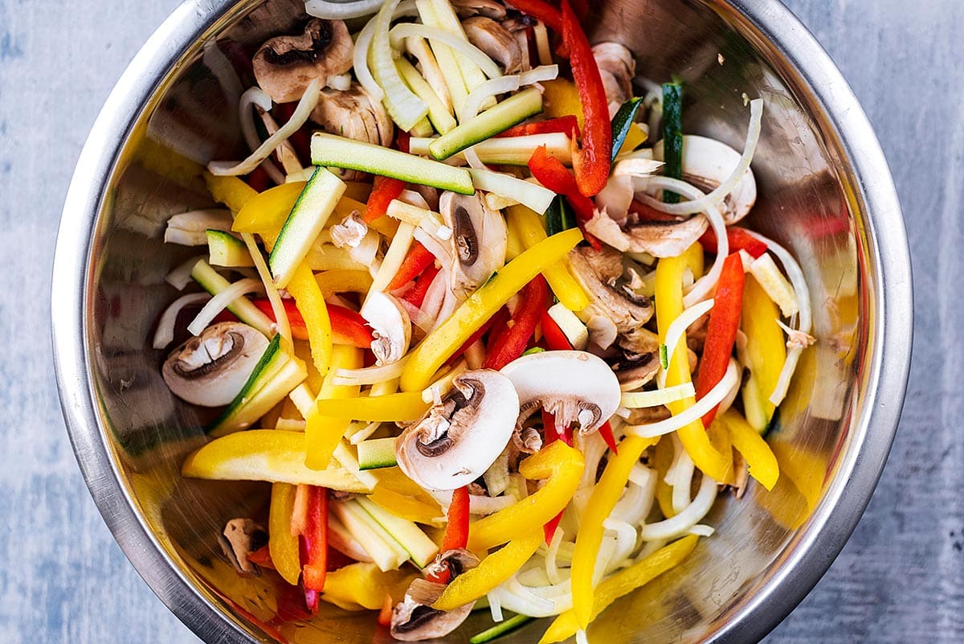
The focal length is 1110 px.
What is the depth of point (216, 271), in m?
0.425
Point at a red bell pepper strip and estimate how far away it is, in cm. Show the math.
Position in the image: (721, 330)
Edges: (704, 426), (737, 252)
Size in the image = sqrt((737 - 704)^2 + (426 - 252)^2) = 177 px
Physical size ≈ 6.6 cm
Distance from the camera = focal length * physical size / size in the image = 1110 * 6.6 / 177 = 41.4 cm
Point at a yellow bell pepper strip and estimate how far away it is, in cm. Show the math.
Position in the image: (680, 367)
Edges: (663, 257), (712, 477)
Size in the image = sqrt((712 - 663)^2 + (477 - 257)^2) = 225 px
Physical size ≈ 8.4 cm
Distance from the camera = focal length * physical size / size in the image = 1110 * 8.4 / 225 = 41.4 cm
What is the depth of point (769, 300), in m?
0.425
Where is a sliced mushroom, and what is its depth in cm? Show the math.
Position in the image: (649, 234)
Edges: (586, 228), (704, 231)
Size in the image = sqrt((704 - 586)^2 + (231 - 228)^2) = 118 px
Physical size ≈ 4.5 cm
Distance from the camera = focal length * physical size / size in the image = 1110 * 4.5 / 118 = 42.3 cm
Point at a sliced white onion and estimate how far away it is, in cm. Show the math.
Position in the image: (802, 316)
Edges: (781, 401), (789, 251)
Size in the image = sqrt((789 - 781)^2 + (401 - 251)^2) = 150 px
Physical size ≈ 5.7 cm
Distance from the camera = focal length * physical size / size in the image = 1110 * 5.7 / 150 = 42.2 cm
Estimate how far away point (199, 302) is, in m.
0.429
